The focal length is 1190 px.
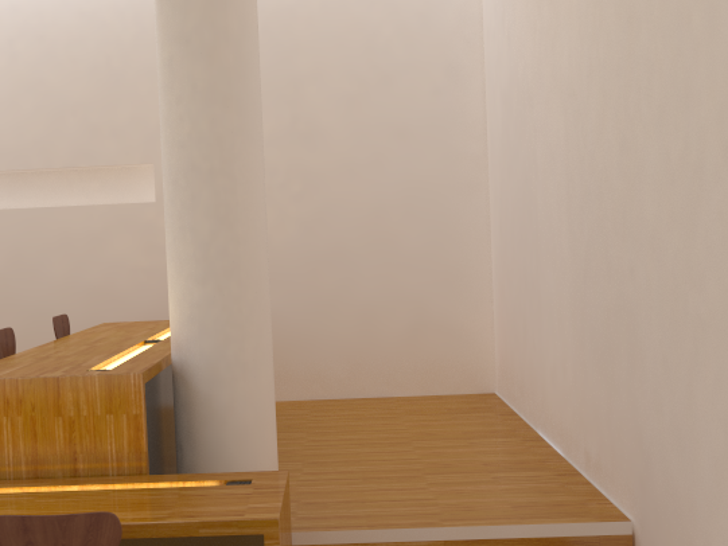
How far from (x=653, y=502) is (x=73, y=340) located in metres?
3.17

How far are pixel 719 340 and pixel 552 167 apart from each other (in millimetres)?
2468

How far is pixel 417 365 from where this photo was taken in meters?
8.04

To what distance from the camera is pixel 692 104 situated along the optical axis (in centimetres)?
352

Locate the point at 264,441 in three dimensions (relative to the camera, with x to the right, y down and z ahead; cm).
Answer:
(-41, 69, 488)

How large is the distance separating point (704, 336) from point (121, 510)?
186 centimetres

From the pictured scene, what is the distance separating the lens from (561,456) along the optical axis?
570cm

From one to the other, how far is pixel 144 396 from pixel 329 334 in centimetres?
369

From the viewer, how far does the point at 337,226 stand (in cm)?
801

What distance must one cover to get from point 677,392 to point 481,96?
177 inches

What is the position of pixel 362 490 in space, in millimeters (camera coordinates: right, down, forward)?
(-7, 923, 5065)

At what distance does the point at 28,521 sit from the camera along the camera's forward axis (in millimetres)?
3318

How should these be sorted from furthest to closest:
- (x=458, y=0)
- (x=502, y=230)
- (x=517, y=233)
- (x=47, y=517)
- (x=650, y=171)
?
(x=458, y=0), (x=502, y=230), (x=517, y=233), (x=650, y=171), (x=47, y=517)

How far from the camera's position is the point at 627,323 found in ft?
14.4

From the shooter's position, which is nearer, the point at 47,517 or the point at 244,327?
the point at 47,517

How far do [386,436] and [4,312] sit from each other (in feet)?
10.00

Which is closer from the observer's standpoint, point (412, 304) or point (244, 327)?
point (244, 327)

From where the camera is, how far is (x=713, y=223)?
337 centimetres

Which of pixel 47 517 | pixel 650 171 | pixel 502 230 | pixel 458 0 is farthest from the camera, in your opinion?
pixel 458 0

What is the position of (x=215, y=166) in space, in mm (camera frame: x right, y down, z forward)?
(-594, -429, 4760)

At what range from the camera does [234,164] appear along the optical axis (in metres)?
4.79

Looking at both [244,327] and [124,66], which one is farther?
[124,66]

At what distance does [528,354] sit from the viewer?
667cm
